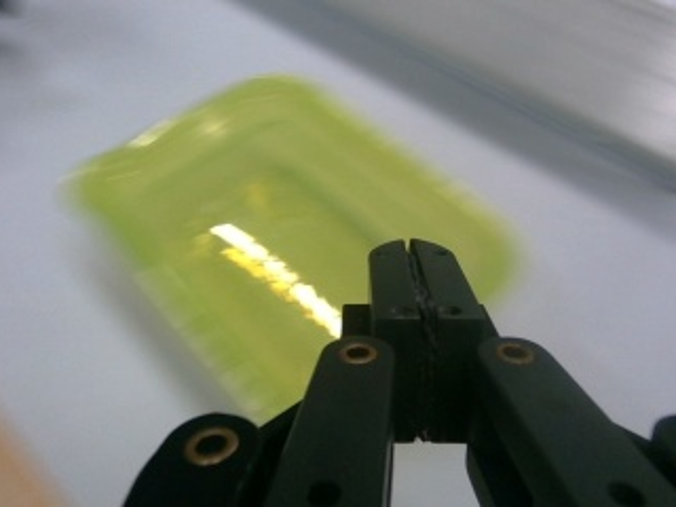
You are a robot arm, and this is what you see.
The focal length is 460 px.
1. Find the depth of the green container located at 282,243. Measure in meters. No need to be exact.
~0.24 meters
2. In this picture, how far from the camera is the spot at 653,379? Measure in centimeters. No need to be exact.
~20 centimeters
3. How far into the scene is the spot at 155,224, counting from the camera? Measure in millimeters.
~249 millimeters
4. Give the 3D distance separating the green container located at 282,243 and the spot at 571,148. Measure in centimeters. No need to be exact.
~19 centimeters
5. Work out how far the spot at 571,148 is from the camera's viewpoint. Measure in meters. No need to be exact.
~0.27 meters
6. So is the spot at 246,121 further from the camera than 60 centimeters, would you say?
no
